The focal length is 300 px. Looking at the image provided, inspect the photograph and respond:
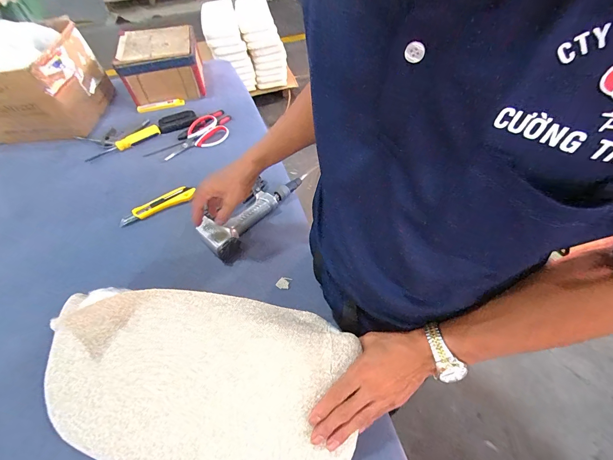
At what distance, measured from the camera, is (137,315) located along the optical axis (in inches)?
15.53

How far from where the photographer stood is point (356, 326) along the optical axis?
0.443m

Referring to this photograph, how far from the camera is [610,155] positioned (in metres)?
0.155

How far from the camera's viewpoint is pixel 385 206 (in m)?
0.274

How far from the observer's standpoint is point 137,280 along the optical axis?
59.1cm

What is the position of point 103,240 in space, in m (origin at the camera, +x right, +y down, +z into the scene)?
(-0.432, 0.021, 0.637)

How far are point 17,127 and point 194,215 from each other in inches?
25.18

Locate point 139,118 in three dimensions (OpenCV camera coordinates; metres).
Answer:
(-0.484, -0.323, 0.869)

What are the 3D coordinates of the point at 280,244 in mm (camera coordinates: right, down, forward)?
(-54, 29, 618)

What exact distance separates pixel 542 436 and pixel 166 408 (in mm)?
1260

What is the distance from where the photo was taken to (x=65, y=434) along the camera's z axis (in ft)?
1.344

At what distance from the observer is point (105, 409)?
1.288 ft

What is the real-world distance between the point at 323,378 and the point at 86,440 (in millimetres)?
323

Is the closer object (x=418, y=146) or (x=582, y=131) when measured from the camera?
(x=582, y=131)

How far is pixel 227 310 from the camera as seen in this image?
38.5cm

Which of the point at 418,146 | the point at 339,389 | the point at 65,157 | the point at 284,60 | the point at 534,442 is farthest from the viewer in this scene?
the point at 284,60

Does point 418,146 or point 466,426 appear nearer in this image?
point 418,146

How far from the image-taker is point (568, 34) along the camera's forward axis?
0.136m

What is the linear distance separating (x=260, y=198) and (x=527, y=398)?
47.90 inches

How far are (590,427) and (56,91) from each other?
6.219 feet

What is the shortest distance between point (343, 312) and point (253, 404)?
0.175 meters

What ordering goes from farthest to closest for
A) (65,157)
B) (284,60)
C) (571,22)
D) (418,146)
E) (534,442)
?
1. (284,60)
2. (534,442)
3. (65,157)
4. (418,146)
5. (571,22)
